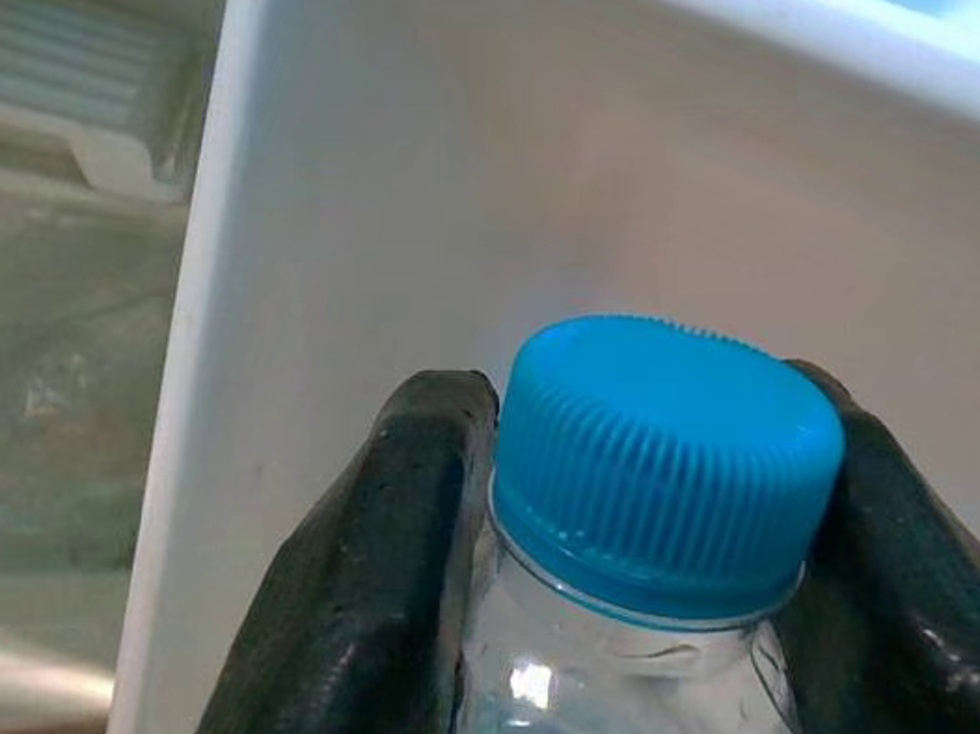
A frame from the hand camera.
From the camera, how far is the blue cap?
Options: 0.014 metres | 0.060 metres | 0.029 metres
=> 0.060 metres
Determine the physical width of the blue cap.
Options: 0.030 metres | 0.064 metres
=> 0.030 metres
